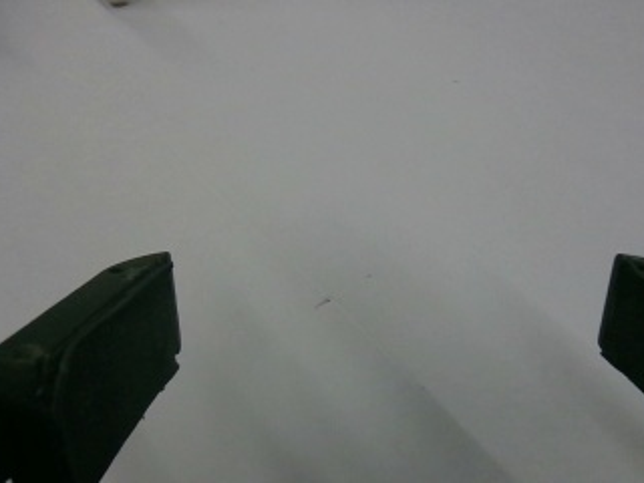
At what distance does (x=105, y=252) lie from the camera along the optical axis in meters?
0.17

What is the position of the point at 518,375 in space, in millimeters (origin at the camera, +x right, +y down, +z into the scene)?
(62, 42, 134)

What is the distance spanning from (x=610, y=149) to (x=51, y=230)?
244 mm

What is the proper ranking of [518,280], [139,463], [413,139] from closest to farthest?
[139,463]
[518,280]
[413,139]

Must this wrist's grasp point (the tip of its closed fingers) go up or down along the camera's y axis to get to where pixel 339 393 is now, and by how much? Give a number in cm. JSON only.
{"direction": "down", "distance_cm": 4.0}

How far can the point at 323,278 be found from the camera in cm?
15.7

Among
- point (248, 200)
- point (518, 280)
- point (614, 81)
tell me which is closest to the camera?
point (518, 280)

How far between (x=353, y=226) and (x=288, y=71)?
0.11m

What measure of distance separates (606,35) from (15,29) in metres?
0.36

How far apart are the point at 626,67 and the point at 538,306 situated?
0.614 feet

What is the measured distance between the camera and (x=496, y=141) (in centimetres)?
20.2

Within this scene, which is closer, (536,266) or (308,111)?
(536,266)

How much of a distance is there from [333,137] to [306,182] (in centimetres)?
3.1

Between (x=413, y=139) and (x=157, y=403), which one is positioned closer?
(x=157, y=403)

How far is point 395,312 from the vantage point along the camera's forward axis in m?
0.15

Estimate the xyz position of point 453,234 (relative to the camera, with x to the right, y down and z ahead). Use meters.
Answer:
(0.052, -0.003, 0.169)

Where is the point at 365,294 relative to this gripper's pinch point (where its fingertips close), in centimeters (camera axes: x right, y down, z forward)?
(-0.1, 1.2, 4.1)

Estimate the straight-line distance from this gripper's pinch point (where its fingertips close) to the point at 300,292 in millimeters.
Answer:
50

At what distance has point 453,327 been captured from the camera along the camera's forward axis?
14.5 cm

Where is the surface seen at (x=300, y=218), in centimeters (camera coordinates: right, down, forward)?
(-0.8, -0.9, 17.4)

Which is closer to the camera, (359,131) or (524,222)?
(524,222)

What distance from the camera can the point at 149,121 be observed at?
0.21 metres

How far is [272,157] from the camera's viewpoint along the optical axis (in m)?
0.20

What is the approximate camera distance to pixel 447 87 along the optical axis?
9.01 inches

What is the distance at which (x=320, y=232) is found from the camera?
0.558 ft

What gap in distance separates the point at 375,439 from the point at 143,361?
0.07 metres

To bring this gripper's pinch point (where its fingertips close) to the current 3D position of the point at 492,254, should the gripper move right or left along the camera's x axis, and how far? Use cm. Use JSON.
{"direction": "right", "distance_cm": 4.8}
